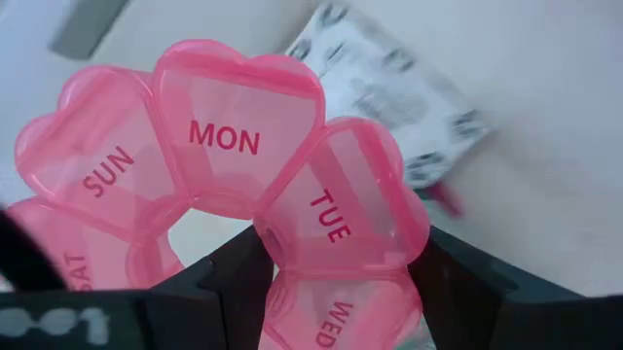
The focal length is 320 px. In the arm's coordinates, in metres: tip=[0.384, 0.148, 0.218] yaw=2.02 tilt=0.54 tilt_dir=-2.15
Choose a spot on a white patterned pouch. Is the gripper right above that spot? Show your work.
White patterned pouch: pixel (390, 102)
Where the gripper would land: (388, 218)
Error right in the picture ~ 0.009 m
Error up in the picture ~ 0.097 m
Picture right, in the arm's axes = (cos(yaw), sin(yaw)) = (cos(2.02), sin(2.02)) = (-0.434, 0.901)
Picture up, in the arm's axes = (-sin(yaw), cos(yaw)) = (-0.901, -0.434)
Move = error right * picture right + error up * picture up = 0.009 * (-0.434, 0.901) + 0.097 * (-0.901, -0.434) = (-0.091, -0.034) m
New position = tip + move = (0.384, 0.148) + (-0.091, -0.034) = (0.293, 0.114) m
Length of the move = sqrt((-0.091)**2 + (-0.034)**2) = 0.097 m
Lined up (within 0.02 m)? 0.097 >= 0.02, so no
